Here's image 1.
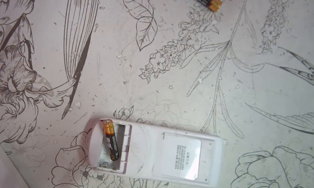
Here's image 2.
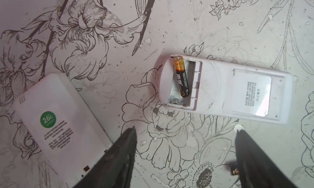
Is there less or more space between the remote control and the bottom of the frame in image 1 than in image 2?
less

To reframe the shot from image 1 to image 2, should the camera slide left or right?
left

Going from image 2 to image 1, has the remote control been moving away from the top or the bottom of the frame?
the top

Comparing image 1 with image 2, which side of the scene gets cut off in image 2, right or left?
right

